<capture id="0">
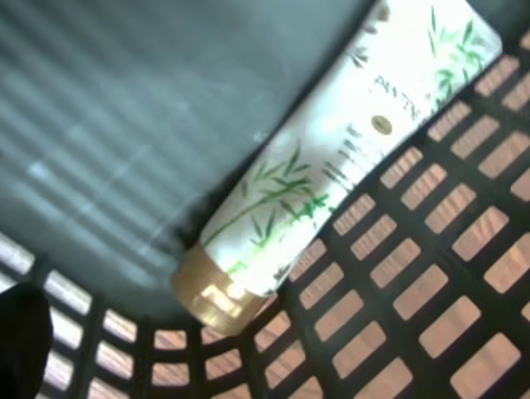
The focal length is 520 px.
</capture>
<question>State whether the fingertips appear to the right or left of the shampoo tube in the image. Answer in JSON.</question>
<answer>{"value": "left"}</answer>
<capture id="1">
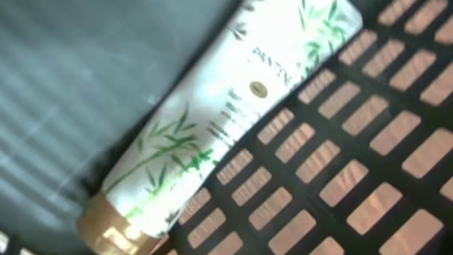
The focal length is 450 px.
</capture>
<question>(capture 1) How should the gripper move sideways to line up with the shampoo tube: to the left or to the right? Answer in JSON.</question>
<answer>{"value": "right"}</answer>
